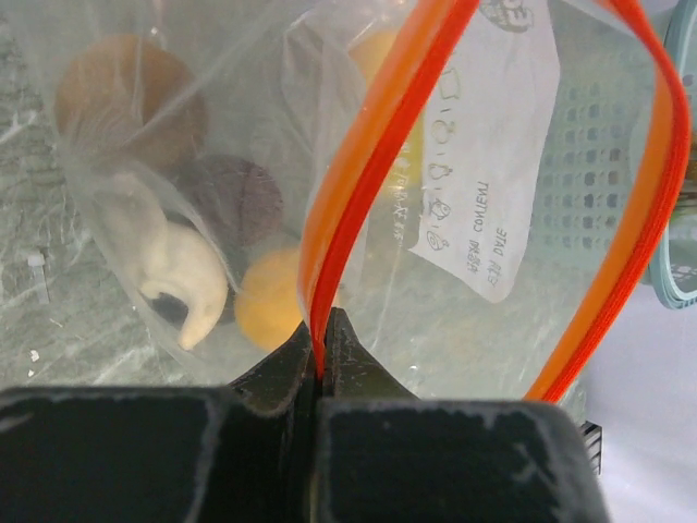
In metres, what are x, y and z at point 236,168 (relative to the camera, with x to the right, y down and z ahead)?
(-0.082, -0.071, 0.316)

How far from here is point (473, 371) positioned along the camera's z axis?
0.508 metres

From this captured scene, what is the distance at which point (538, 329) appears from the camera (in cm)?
56.7

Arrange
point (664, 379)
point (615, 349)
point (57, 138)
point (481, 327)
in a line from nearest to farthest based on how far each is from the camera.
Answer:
point (57, 138)
point (481, 327)
point (664, 379)
point (615, 349)

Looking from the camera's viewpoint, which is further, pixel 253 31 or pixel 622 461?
pixel 622 461

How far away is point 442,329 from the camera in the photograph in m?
0.466

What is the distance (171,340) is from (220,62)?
0.657 feet

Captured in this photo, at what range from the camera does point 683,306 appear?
40.5 cm

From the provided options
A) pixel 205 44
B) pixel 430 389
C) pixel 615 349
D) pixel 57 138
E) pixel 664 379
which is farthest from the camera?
pixel 615 349

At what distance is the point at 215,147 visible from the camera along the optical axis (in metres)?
0.306

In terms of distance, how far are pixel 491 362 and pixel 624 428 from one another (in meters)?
0.377

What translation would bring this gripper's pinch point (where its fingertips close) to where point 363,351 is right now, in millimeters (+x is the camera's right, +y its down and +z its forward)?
(2, 2, -47)

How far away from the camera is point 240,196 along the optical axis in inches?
12.49

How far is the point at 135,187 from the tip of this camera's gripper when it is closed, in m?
0.204

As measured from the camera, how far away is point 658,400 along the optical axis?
657 millimetres

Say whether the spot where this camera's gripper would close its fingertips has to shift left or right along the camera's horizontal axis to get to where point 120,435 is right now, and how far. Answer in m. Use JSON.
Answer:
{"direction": "left", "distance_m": 0.019}

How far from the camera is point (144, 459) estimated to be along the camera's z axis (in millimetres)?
32

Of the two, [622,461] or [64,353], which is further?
[622,461]

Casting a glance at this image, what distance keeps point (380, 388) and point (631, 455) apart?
84.4cm

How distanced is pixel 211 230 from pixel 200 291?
0.044m

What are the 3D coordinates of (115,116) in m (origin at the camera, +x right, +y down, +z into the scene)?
(-0.147, -0.094, 0.268)

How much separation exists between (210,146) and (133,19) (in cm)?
8.9

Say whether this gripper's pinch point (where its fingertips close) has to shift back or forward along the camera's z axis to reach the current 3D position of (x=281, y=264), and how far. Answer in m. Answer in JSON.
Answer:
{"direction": "forward", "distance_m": 0.183}

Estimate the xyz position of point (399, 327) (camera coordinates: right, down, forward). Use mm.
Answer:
(52, 63, 431)

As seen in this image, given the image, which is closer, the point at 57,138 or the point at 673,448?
the point at 57,138

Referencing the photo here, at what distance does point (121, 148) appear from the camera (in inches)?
10.74

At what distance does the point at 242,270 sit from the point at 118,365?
0.344 feet
